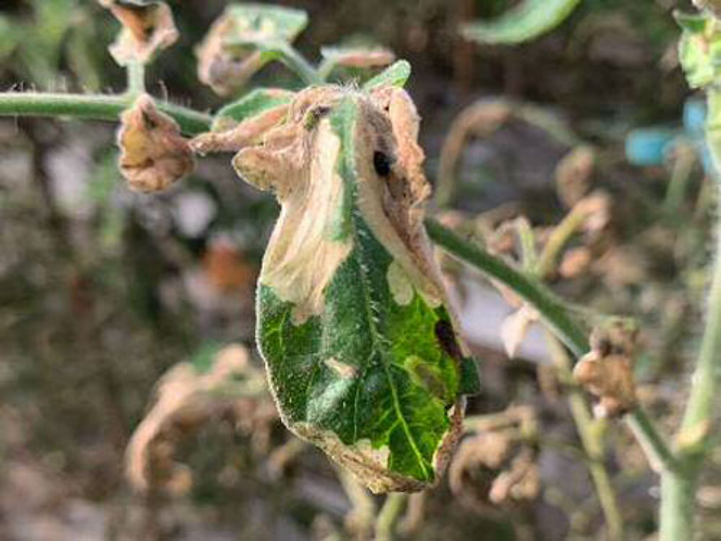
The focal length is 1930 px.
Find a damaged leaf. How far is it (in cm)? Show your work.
Pixel: (355, 287)
Endpoints: (317, 88), (395, 489)
Size in pixels = √((395 − 317)² + (489 − 88)²) = 409 px
True size ≈ 5.7 cm
Depth = focal length × true size / size in pixels = 1930 × 5.7 / 409 = 26.9 cm
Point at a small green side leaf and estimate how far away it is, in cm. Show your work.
Pixel: (251, 106)
Endpoints: (214, 120), (289, 91)
Size in pixels = √((289 − 214)² + (120 − 91)²) = 80 px
True size ≈ 1.3 cm
Depth = focal length × true size / size in pixels = 1930 × 1.3 / 80 = 31.4 cm
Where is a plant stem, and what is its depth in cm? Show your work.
Pixel: (561, 322)
Endpoints: (428, 218), (677, 463)
Size in pixels = √((677 − 428)² + (463 − 218)²) = 349 px
True size ≈ 6.0 cm
Depth = focal length × true size / size in pixels = 1930 × 6.0 / 349 = 33.2 cm
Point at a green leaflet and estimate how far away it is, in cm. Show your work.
Pixel: (366, 352)
Endpoints: (332, 110), (395, 488)
Size in pixels = √((395 − 332)² + (488 − 110)²) = 383 px
True size ≈ 5.3 cm
Depth = focal length × true size / size in pixels = 1930 × 5.3 / 383 = 26.7 cm
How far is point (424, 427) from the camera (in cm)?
27.2
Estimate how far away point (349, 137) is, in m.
0.27
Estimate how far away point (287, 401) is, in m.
0.27
